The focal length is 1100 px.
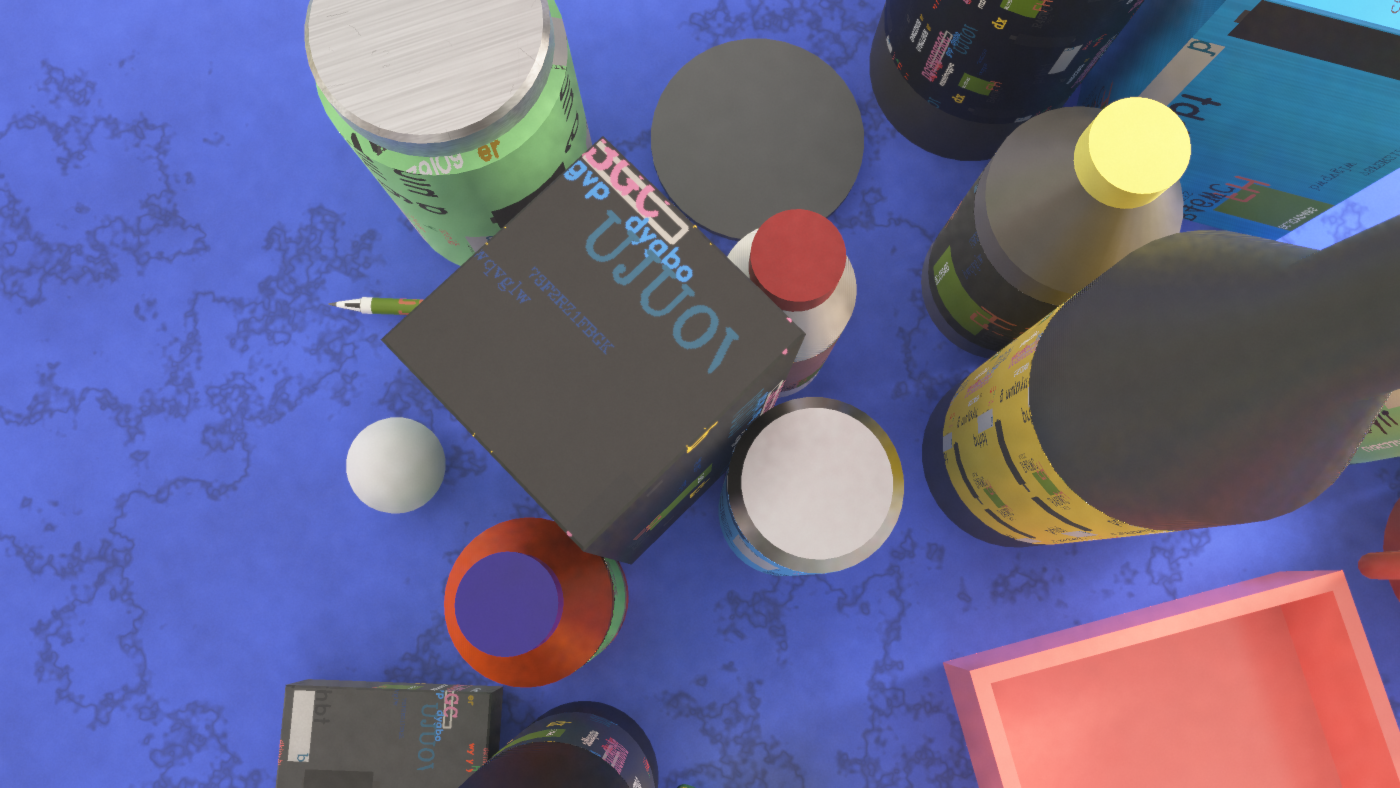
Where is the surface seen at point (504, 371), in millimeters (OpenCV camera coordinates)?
(-47, -5, 264)

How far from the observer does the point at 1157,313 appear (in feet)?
0.838

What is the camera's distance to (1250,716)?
1.448 feet

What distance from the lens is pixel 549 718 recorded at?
39.4cm

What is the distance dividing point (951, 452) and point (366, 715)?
242mm

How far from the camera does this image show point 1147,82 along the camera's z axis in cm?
38.7

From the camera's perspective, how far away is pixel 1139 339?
258mm

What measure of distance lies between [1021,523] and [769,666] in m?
0.125

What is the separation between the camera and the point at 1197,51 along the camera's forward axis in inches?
14.06

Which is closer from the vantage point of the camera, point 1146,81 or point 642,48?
point 1146,81

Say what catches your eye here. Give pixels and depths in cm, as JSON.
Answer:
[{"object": "bottle", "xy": [532, 603], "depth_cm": 31.8}, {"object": "coaster", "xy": [755, 136], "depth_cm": 48.1}]

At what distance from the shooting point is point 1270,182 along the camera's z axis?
42.7cm

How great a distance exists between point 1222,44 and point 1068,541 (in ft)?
0.563

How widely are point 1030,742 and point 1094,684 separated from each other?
0.035 meters

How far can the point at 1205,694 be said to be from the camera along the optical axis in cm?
44.3

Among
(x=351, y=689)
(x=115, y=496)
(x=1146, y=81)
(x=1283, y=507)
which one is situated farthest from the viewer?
(x=115, y=496)

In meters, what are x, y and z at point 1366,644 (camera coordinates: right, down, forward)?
(0.246, 0.093, 0.406)

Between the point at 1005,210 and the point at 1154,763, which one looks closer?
the point at 1005,210
